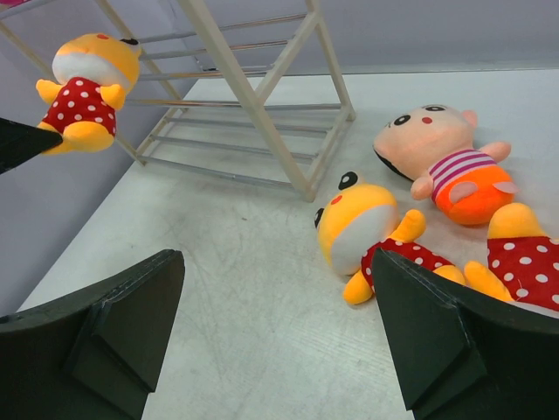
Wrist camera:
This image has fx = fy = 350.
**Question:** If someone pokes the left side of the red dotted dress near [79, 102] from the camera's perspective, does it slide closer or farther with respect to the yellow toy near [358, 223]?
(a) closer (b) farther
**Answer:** (a) closer

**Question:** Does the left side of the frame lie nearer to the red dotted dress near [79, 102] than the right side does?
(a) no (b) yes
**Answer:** (b) yes

